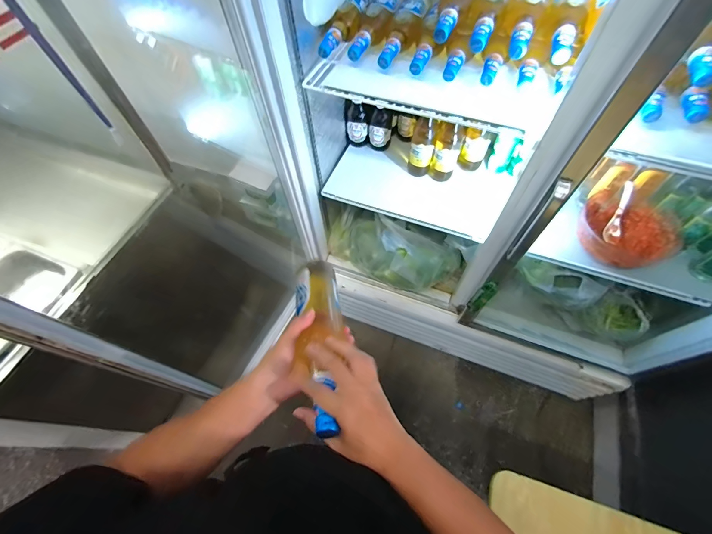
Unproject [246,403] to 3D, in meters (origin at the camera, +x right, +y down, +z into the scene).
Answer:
(-0.144, 0.179, 0.416)

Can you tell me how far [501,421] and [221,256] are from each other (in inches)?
59.89

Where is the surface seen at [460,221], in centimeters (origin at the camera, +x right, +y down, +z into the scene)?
(30.8, -13.4, 93.4)

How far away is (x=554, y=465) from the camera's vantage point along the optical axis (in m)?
1.234

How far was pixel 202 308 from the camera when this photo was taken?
64.16 inches

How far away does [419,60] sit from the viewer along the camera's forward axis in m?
0.663

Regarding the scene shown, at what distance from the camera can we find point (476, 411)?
1.322m

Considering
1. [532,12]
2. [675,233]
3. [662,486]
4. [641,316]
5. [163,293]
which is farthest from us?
[163,293]

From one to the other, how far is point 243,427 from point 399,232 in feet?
2.552

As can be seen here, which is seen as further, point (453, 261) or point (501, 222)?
point (453, 261)

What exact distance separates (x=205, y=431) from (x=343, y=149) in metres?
0.923

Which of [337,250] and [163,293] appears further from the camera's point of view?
[163,293]

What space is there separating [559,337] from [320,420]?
1.094 m

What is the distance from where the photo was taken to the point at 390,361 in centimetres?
151.7

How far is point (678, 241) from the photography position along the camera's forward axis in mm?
756

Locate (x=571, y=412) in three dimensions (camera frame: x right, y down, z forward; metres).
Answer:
(0.875, 0.590, 1.287)

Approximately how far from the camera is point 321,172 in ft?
3.177

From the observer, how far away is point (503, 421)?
1.322 meters

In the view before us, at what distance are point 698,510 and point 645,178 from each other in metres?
0.973

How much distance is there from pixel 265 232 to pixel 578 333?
1.591m

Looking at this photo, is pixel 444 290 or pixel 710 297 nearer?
pixel 710 297

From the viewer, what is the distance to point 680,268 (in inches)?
32.51

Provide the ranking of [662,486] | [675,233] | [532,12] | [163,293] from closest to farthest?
[532,12] < [675,233] < [662,486] < [163,293]
